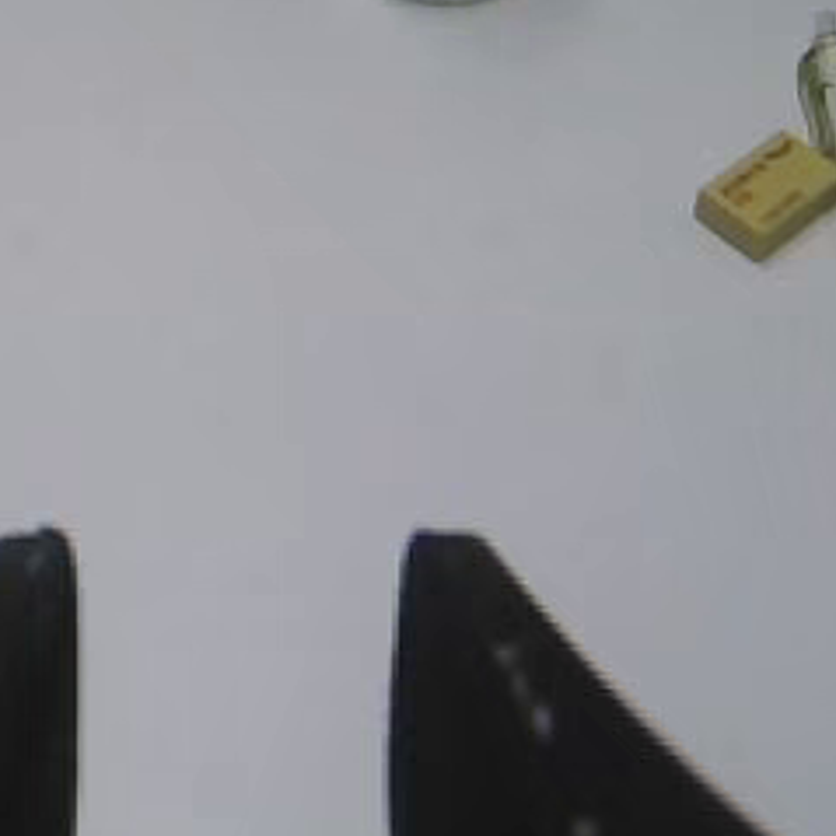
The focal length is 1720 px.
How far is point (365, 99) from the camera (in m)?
0.481
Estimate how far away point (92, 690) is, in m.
0.369
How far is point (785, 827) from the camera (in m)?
0.342
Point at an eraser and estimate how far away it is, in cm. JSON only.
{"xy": [788, 180], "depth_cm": 43.8}
